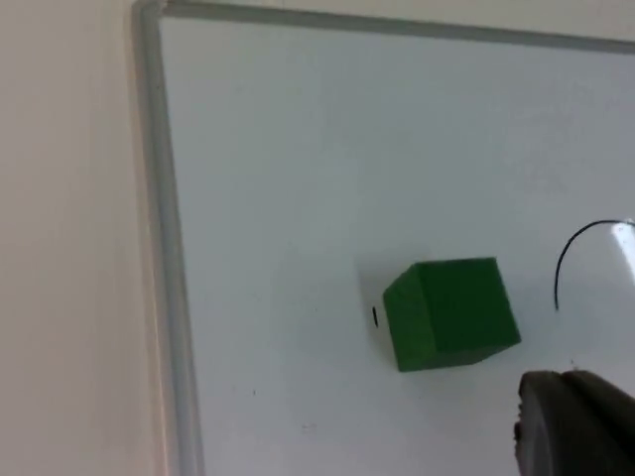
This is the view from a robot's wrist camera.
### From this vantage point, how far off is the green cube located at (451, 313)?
~12.2 inches

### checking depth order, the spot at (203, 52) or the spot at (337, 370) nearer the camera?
the spot at (337, 370)

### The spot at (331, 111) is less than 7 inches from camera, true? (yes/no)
no

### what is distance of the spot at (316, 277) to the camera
~14.0 inches

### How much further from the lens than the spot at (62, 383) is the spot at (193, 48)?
~4.4 inches

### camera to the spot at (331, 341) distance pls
~13.4 inches

